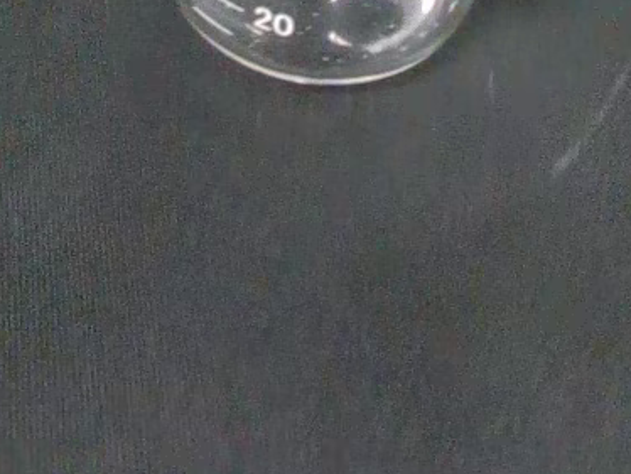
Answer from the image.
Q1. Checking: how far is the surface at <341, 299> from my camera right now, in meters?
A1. Around 0.146m.

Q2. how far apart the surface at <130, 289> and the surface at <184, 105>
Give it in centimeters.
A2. Around 3.5cm.

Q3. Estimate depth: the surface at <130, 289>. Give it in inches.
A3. Around 5.7in.

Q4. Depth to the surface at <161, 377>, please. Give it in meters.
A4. Around 0.137m.

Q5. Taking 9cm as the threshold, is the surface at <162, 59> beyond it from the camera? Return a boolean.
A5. True

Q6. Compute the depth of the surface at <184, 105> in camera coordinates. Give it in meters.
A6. Around 0.165m.

